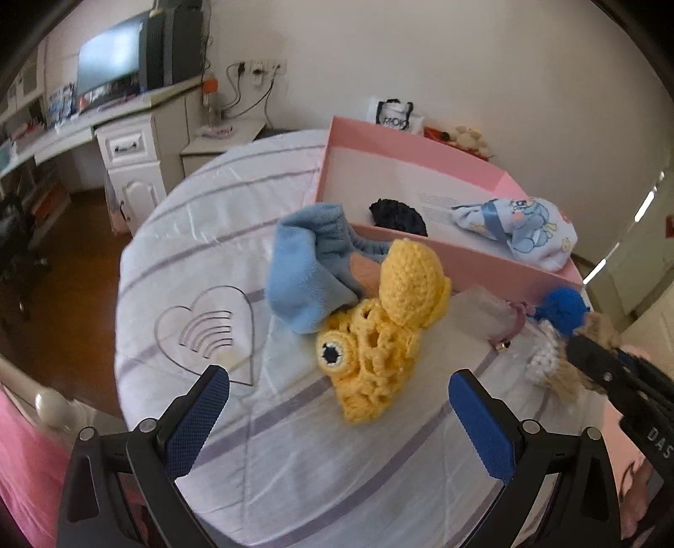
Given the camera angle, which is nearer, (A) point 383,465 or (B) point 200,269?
(A) point 383,465

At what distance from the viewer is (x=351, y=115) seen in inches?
42.80

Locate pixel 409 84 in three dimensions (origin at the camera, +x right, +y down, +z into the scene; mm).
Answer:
(362, -1026, 930)

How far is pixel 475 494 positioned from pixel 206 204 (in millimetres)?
278

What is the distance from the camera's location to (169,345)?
0.124m

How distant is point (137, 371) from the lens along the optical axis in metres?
0.111

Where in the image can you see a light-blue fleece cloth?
[303, 270]

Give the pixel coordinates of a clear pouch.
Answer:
[493, 312]

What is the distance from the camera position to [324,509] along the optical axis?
0.093m

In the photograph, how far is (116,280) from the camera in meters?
0.883

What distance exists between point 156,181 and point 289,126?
71.1cm

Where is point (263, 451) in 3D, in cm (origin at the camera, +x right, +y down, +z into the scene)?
(-3.4, 7.4, 10.4)

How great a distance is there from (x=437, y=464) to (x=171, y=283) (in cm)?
19.1

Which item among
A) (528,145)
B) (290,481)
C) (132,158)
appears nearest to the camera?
(290,481)

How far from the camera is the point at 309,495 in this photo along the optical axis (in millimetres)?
97

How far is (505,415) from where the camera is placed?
0.209ft

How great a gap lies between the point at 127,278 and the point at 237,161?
161 millimetres

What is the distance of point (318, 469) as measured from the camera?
10.5 centimetres

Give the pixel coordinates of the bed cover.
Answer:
[201,329]

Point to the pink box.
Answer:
(483, 266)

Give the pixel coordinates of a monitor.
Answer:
(108, 60)

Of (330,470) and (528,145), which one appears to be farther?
(528,145)

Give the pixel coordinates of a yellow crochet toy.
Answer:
(379, 336)
